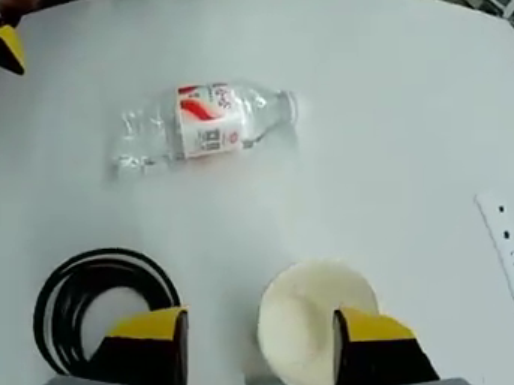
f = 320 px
**Question:** If the column index for the power strip were accidentally copied from the bottle seen at (195, 120), would it be too large or too small, with columns numbered left to right?
**Answer:** Too small.

**Question:** Were the wrist camera rolled upside down about its lens axis, would the bottle seen at (195, 120) show up to the right or left of the power strip?
**Answer:** Right.

